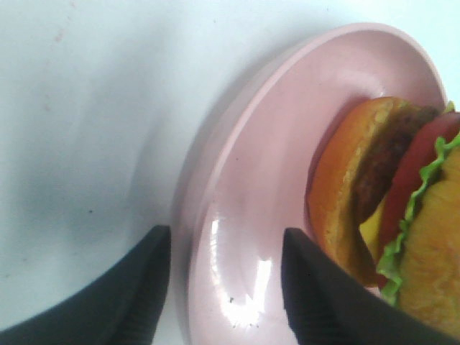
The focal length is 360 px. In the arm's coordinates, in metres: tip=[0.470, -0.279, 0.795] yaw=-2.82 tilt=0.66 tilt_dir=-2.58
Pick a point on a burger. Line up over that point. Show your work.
Burger: pixel (392, 208)
Going straight down, the gripper lands at: (172, 217)
Error right in the image ≈ 0.078 m
Error up in the image ≈ 0.003 m
Image right, in the arm's axes = (cos(yaw), sin(yaw)) = (cos(-2.82), sin(-2.82)) = (-0.949, -0.316)
Image up, in the arm's axes = (-sin(yaw), cos(yaw)) = (0.316, -0.949)
Move = error right × image right + error up × image up = 0.078 × (-0.949, -0.316) + 0.003 × (0.316, -0.949) = (-0.073, -0.027) m
New position = tip + move = (0.470, -0.279) + (-0.073, -0.027) = (0.397, -0.306) m
Length of the move = √((-0.073)² + (-0.027)²) = 0.078 m
Lined up already (within 0.02 m)? 0.078 ≥ 0.02, so no
